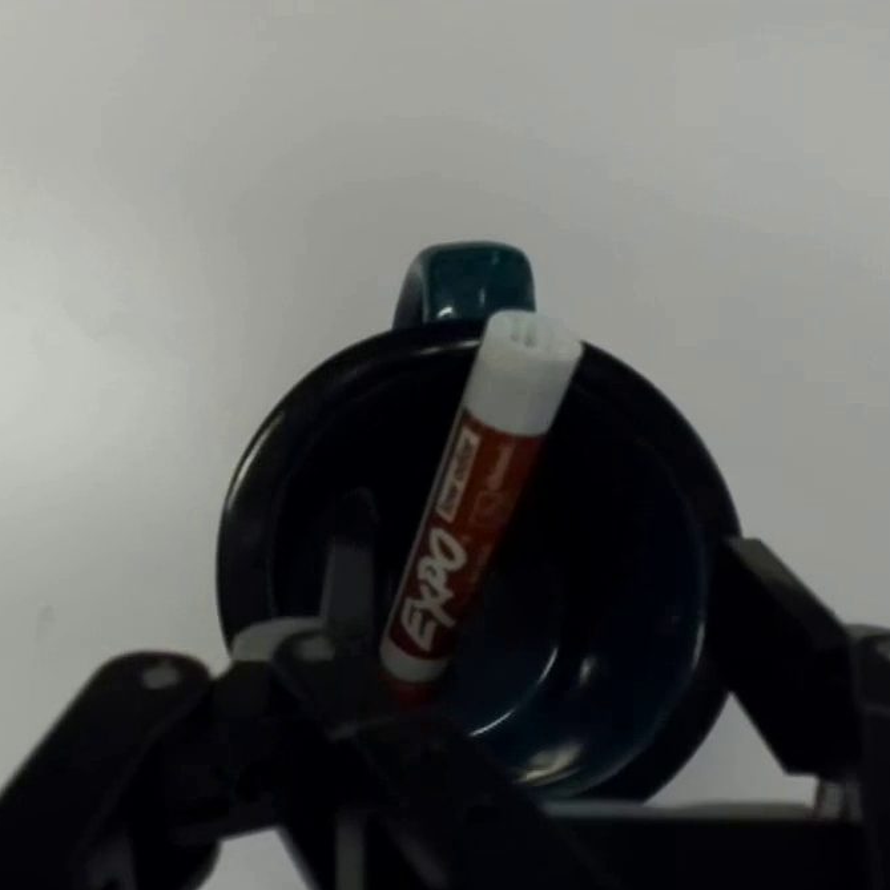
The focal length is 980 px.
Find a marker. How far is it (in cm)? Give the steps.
Pixel: (460, 511)
Edges: (431, 491), (510, 518)
Size in the image = √((510 − 431)² + (518 − 491)²) = 83 px
Real size ≈ 1.7 cm
Depth = focal length × real size ÷ size in the image = 980 × 1.7 ÷ 83 = 20.1 cm
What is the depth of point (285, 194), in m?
0.298
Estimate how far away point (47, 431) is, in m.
0.276
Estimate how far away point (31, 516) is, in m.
0.271
